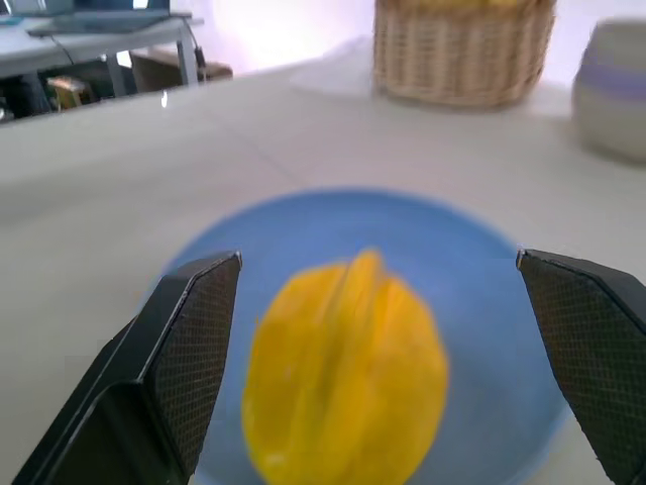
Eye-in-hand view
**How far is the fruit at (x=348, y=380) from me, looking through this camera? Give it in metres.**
It's 0.129 metres away.

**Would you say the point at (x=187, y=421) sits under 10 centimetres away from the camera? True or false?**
True.

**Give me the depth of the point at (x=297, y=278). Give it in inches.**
The camera is 6.4 inches from the point at (x=297, y=278).

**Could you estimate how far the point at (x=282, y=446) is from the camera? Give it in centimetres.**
Looks like 12.5 centimetres.

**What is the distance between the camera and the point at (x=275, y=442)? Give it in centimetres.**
Roughly 12.6 centimetres.

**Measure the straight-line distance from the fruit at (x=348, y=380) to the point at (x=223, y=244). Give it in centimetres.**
I get 13.3 centimetres.

